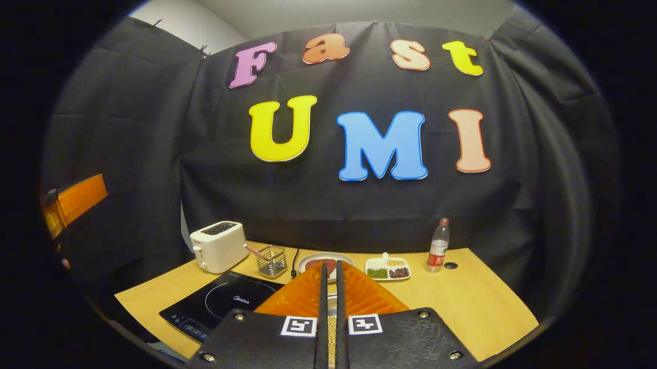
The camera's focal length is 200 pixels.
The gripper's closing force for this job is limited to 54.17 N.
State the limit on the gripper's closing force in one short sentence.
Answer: The gripper's closing force is limited to 54.17 N.
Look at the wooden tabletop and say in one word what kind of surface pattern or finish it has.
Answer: Plain
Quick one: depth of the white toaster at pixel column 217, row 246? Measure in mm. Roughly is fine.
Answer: 540 mm
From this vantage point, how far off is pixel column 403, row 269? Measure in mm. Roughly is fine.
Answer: 588 mm
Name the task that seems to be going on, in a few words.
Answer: Preparing food at a table
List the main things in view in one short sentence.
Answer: There is a white toaster, a black cooktop, a wire basket, a plate, a divided dish of food, a bottle and colourful letters on a black curtain.
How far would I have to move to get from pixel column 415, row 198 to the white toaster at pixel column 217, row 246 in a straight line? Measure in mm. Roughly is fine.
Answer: 747 mm
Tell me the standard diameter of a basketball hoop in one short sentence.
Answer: A standard basketball hoop is 18 inches, or about 46 cm, in diameter.
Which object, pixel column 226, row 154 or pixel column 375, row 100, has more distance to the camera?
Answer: Pixel column 226, row 154
